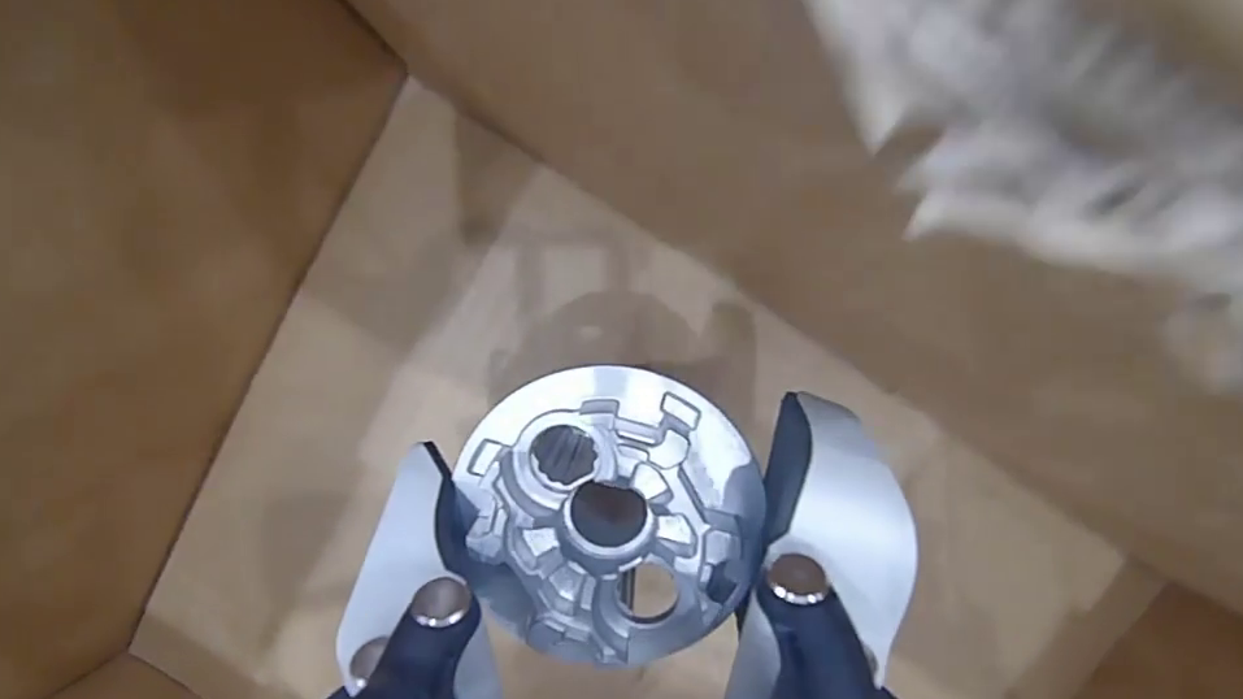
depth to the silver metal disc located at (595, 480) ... 11.3 cm
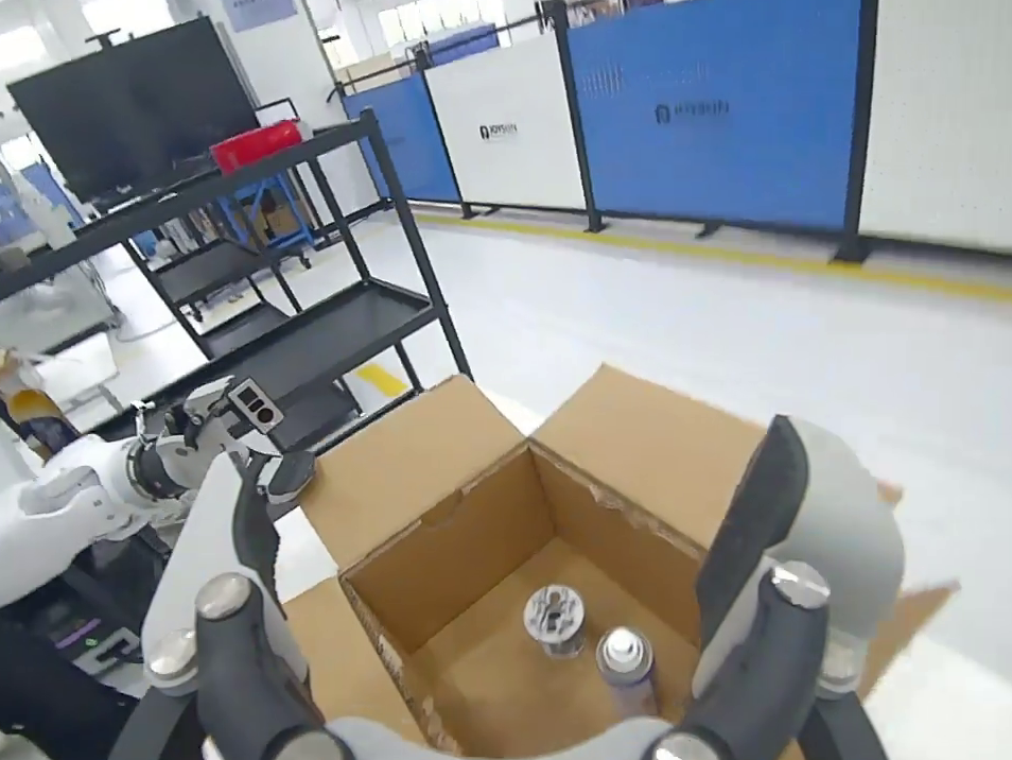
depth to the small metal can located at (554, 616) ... 48.3 cm
